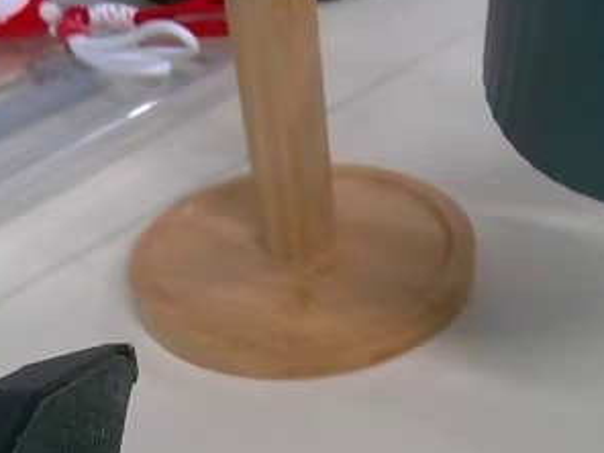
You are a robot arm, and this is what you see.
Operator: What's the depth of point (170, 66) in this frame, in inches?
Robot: Estimated at 18.1 in.
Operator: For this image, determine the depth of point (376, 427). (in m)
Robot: It's about 0.231 m away.
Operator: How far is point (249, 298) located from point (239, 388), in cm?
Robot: About 3.5 cm.
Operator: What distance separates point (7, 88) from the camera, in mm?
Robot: The depth is 468 mm.
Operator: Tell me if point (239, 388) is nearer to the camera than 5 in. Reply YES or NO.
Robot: NO
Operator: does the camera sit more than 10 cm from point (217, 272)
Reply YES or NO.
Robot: YES
